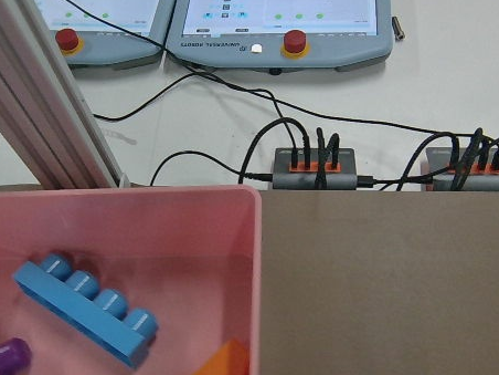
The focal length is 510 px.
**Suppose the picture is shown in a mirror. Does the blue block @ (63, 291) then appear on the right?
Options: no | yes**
yes

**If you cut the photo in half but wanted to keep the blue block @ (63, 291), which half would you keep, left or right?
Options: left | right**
left

